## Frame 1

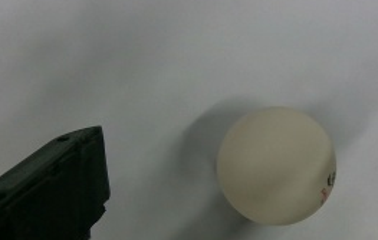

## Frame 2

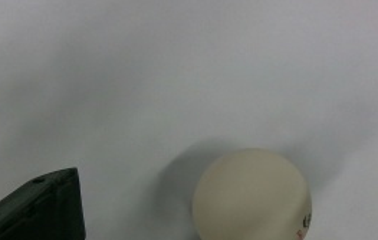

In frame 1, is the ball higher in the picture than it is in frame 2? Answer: Yes.
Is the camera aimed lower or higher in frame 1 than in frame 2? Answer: Lower.
